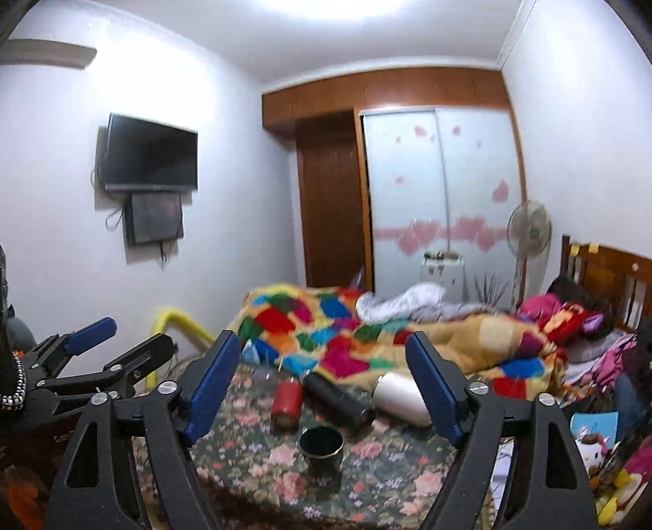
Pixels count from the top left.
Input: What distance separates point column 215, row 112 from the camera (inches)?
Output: The depth is 69.7 inches.
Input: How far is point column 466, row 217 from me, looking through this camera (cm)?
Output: Somewhere near 204.8 centimeters.
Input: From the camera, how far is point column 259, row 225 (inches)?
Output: 98.5 inches.
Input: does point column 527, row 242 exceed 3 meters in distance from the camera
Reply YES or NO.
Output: NO
